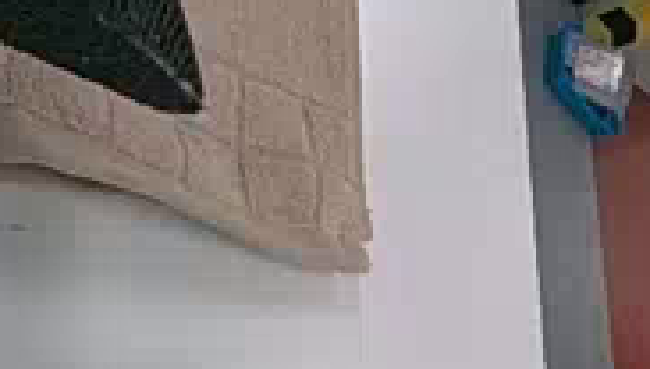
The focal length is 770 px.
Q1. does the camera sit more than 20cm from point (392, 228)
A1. Yes.

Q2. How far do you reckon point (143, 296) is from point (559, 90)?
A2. Approximately 201.6cm.

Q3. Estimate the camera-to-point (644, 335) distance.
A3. Approximately 219.7cm.

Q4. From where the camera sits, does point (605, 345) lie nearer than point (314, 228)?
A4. No.

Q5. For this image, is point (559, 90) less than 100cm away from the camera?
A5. No.

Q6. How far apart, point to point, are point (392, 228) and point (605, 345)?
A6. Approximately 187.5cm.

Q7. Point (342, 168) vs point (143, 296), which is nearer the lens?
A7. Point (143, 296).

